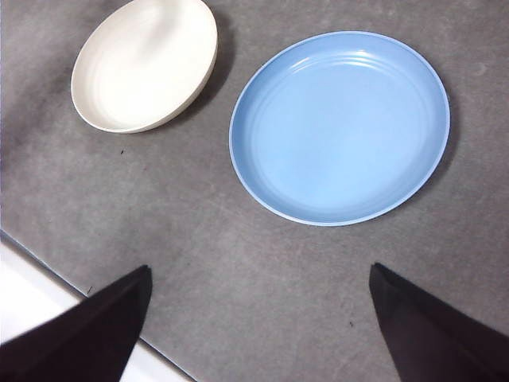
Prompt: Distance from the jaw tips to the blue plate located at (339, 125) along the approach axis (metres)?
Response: 0.245 metres

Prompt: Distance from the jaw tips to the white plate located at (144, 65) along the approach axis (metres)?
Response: 0.378 metres

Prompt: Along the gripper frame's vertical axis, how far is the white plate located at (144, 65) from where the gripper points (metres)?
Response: up by 0.054 metres

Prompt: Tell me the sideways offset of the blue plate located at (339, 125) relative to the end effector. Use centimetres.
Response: right by 7.7 centimetres

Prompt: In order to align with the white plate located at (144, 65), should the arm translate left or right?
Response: left

